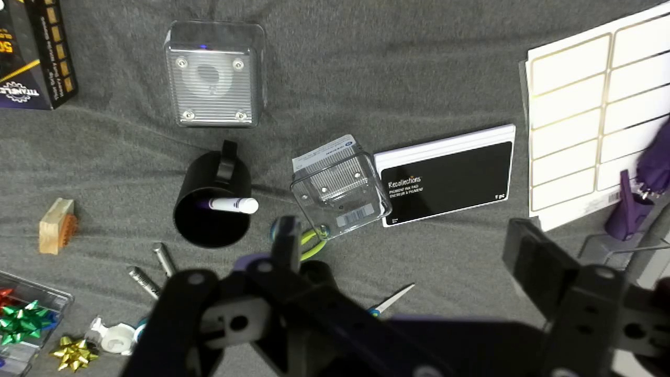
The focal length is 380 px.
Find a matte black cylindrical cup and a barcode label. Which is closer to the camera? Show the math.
Matte black cylindrical cup: at (217, 178), depth ≈ 42.1 cm
Barcode label: at (359, 213), depth ≈ 50.0 cm
Comparison: 42.1 < 50.0
Closer: matte black cylindrical cup
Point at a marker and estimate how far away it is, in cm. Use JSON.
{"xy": [231, 204], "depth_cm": 41.8}
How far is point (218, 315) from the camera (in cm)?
10.8
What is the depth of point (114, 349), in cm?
65.6
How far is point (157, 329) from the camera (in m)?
0.088
